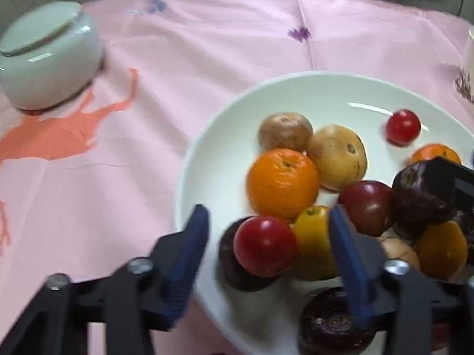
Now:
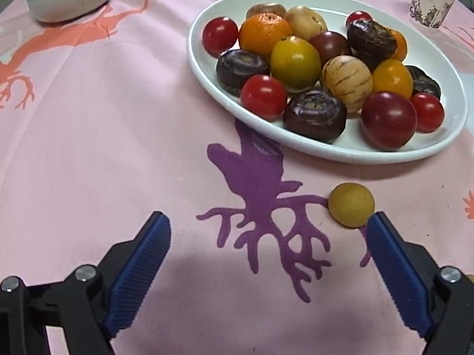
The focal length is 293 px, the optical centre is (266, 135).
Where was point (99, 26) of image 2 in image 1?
[76, 130]
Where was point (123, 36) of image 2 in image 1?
[102, 153]
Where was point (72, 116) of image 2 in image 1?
hidden
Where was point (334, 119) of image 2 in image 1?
[365, 336]
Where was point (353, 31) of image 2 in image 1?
[404, 192]
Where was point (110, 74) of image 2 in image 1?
[88, 222]
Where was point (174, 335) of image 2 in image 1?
out of view
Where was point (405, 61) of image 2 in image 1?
hidden
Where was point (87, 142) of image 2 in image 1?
hidden
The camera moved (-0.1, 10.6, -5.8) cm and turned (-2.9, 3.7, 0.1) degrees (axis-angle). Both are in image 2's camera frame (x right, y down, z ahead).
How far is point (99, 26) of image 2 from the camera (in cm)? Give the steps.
Match in image 1: (76, 130)
Lens distortion: too large to triangulate
Estimated depth ~ 27.6 cm
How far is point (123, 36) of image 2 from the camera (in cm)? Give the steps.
Match in image 1: (102, 153)
Lens distortion: too large to triangulate
Estimated depth ~ 26.4 cm
